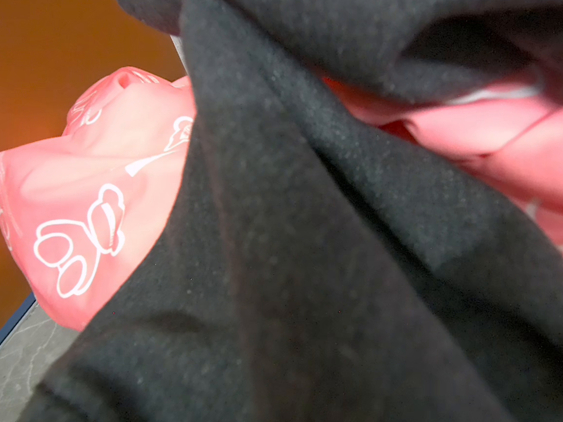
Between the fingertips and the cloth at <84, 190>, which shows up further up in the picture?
the cloth at <84, 190>
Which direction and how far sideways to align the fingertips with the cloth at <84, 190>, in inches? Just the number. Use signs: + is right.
-4.5
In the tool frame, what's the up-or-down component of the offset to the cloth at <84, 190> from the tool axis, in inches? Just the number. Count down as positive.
-0.7
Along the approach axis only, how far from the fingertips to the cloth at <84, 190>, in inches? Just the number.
3.5
